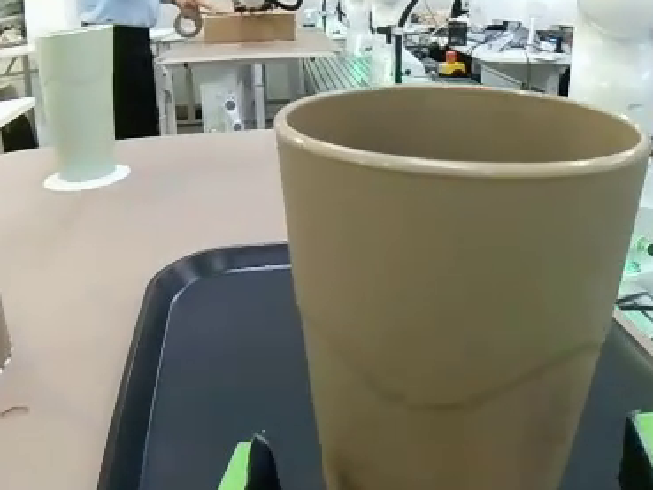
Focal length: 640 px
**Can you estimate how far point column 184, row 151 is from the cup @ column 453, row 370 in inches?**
26 inches

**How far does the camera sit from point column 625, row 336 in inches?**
13 inches

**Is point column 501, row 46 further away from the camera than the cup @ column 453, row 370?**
yes

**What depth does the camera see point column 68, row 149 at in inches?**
25 inches

